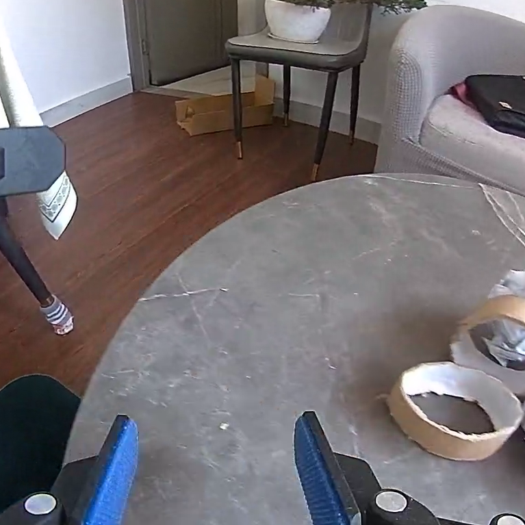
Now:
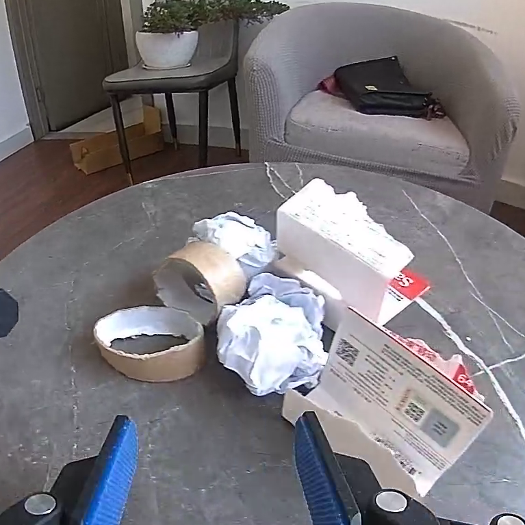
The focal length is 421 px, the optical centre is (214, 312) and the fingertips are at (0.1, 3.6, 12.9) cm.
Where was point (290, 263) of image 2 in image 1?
out of view
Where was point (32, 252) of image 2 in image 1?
[246, 239]
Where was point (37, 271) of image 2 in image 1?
[261, 269]
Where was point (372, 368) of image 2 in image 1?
out of view
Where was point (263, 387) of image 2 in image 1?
out of view
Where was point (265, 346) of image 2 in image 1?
out of view
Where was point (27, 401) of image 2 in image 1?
[297, 472]
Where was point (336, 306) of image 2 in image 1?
out of view
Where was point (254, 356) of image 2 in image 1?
out of view
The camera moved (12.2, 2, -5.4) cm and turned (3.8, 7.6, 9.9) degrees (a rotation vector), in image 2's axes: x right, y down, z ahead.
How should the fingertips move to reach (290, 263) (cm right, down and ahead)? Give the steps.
In image 1: out of view, so can't triangulate
Depth by eye ≈ 22.2 cm
Right of the camera = (x - centre x) × depth / focal length = (290 - 214) × 22.2 / 421 = 4.0 cm
Down from the camera = (y - centre y) × depth / focal length = (263 - 312) × 22.2 / 421 = -2.6 cm
Offset = (right, down, depth) - fingertips = (4.0, -2.6, 22.2) - (0.1, 3.6, 12.9) = (3.9, -6.2, 9.3) cm
Between the fingers? no
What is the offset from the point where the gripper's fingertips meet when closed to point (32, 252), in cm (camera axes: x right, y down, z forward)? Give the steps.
In image 1: (246, 239)
Lens distortion: too large to triangulate
Depth by eye ≈ 30.9 cm
Right of the camera ≈ -14.4 cm
Down from the camera ≈ -4.8 cm
Offset = (right, down, depth) - fingertips = (-14.4, -4.8, 30.9) - (0.1, 3.6, 12.9) = (-14.5, -8.4, 18.0) cm
Between the fingers? no
